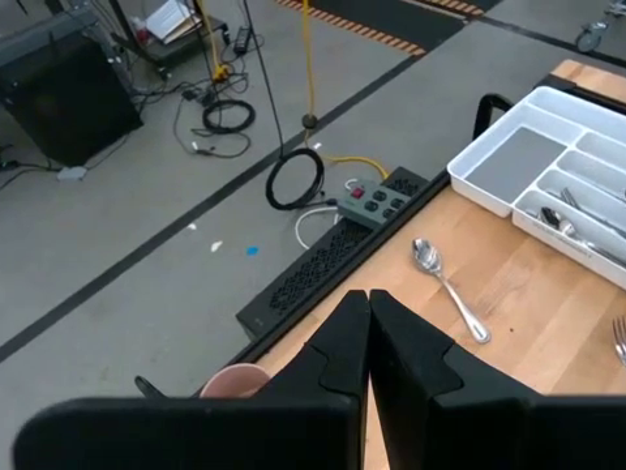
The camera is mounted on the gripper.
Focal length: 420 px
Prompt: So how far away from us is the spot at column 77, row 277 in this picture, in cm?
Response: About 183.7 centimetres from the camera.

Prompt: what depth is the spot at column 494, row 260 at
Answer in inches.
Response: 24.6 inches or so.

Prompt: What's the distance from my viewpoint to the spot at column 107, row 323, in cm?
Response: Depth: 167.5 centimetres.

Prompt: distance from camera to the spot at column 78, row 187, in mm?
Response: Maybe 2203 millimetres.

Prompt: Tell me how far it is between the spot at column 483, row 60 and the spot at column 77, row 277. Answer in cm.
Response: Around 235.0 centimetres.

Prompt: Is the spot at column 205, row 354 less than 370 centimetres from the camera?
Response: yes

